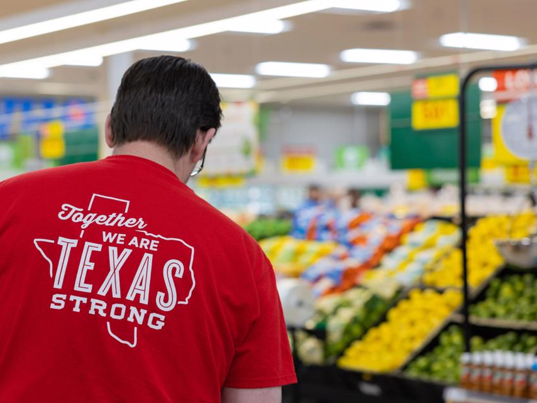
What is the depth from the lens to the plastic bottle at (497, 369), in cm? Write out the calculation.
Edges: (498, 350), (496, 394)
True size parallel to the image plane ≈ 21.7 cm
Size in pixels = √((498 - 496)² + (394 - 350)²) = 44 px
Focal length ≈ 830 px
Distance = focal length · true size / size in pixels = 830 · 21.7 / 44 = 409.3 cm
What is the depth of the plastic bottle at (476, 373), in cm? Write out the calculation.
Edges: (477, 352), (474, 390)
True size parallel to the image plane ≈ 19.4 cm
Size in pixels = √((477 - 474)² + (390 - 352)²) = 38 px
Distance = focal length · true size / size in pixels = 830 · 19.4 / 38 = 423.7 cm
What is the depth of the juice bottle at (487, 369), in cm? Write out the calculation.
Edges: (488, 351), (485, 392)
True size parallel to the image plane ≈ 20.5 cm
Size in pixels = √((488 - 485)² + (392 - 351)²) = 41 px
Distance = focal length · true size / size in pixels = 830 · 20.5 / 41 = 415.0 cm
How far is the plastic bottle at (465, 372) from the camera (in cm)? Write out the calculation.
Edges: (466, 352), (464, 388)
True size parallel to the image plane ≈ 18.5 cm
Size in pixels = √((466 - 464)² + (388 - 352)²) = 36 px
Distance = focal length · true size / size in pixels = 830 · 18.5 / 36 = 426.5 cm
